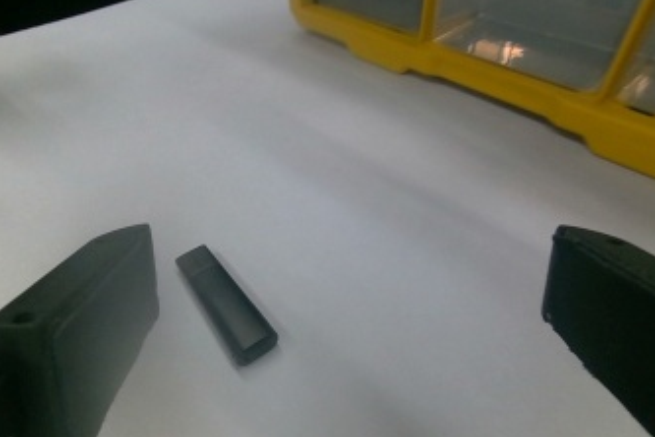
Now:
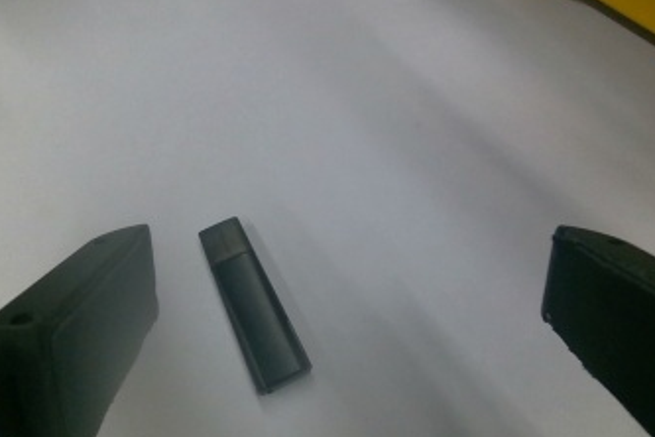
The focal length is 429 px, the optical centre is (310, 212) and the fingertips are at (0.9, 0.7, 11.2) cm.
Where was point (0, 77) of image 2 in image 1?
out of view
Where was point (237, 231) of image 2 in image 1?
[205, 253]
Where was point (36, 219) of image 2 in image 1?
[32, 275]
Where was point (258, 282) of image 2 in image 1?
[226, 284]
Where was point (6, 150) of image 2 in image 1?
[1, 231]
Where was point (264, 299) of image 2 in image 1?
[233, 294]
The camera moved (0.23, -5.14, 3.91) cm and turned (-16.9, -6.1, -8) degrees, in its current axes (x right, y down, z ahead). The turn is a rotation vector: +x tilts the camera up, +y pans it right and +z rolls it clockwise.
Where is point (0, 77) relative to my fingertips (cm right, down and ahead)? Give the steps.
Match in image 1: out of view, so can't triangulate
Estimated depth ~ 21.3 cm
Right of the camera = (x - centre x) * depth / focal length = (0 - 310) * 21.3 / 429 = -15.4 cm
Down from the camera = (y - centre y) * depth / focal length = (77 - 212) * 21.3 / 429 = -6.7 cm
Offset = (right, down, depth) - fingertips = (-15.4, -6.7, 21.3) - (0.9, 0.7, 11.2) = (-16.3, -7.4, 10.1) cm
Is that point where the fingertips would close? no
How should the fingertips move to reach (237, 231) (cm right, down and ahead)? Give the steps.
Match in image 1: (205, 253)
Lens distortion: small
Corrected for the turn = (205, 253) rotated by (16.9, 6.1, 8) degrees = (255, 114)
Disparity in y = 114 - 231 = -117 px
Pixels from centre = 114 - 212 = -98 px
Depth = (focal length * move down - pixels from centre * move ahead) / disparity = (429 * (-5.14) - (-98) * 3.91) / (-117) = (-2205.06 - (-383.18)) / (-117) = -1821.88 / (-117) = 15.6 cm
Right of the camera = (x - centre x) * depth / focal length = (237 - 310) * 15.6 / 429 = -2.7 cm
Down from the camera = (y - centre y) * depth / focal length = (231 - 212) * 15.6 / 429 = 0.7 cm
Offset = (right, down, depth) - fingertips = (-2.7, 0.7, 15.6) - (0.9, 0.7, 11.2) = (-3.6, 0.0, 4.4) cm
Is that point where the fingertips would close? no
